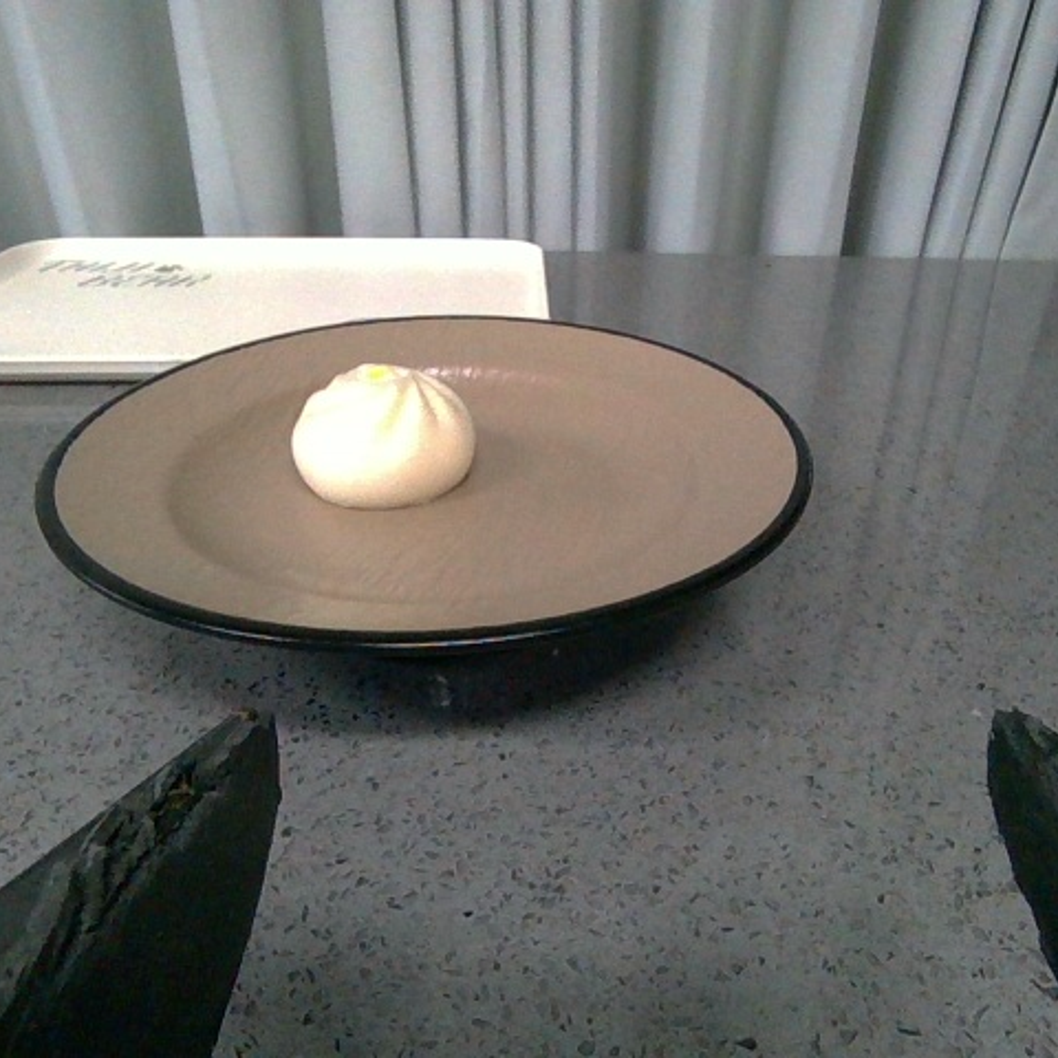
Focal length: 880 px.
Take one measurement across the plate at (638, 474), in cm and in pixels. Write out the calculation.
Actual size ≈ 20.6 cm
Edge pixels: (38, 486), (810, 486)
Apparent size = 810 - 38 = 772 px
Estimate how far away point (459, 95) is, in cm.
64.9
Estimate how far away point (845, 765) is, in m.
0.214
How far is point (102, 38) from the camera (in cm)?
64.2
